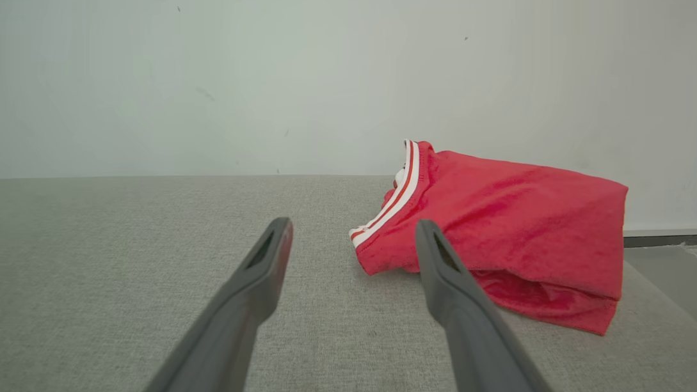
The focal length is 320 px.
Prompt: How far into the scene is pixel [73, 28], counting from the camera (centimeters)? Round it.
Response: 60 cm.

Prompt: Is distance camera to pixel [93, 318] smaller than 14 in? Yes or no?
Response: Yes

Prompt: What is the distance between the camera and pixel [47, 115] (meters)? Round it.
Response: It's 0.69 m away.

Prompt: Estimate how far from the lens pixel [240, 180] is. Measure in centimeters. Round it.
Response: 46 cm or so.

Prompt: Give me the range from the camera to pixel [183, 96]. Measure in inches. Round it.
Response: About 27 in.

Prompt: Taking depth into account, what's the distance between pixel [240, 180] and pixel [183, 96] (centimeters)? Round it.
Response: Estimated: 36 cm.

